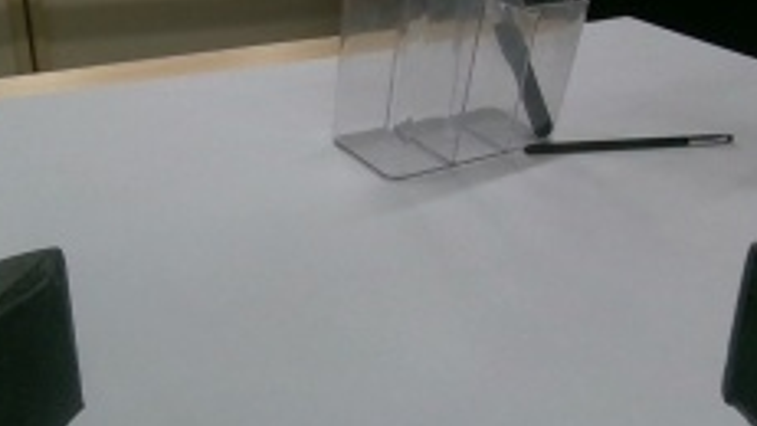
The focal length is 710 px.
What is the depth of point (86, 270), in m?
0.281
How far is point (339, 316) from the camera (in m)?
0.269
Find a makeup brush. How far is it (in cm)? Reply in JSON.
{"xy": [512, 40], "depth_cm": 36.0}
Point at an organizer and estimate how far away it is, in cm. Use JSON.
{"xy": [460, 54], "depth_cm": 34.5}
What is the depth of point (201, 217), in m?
0.322
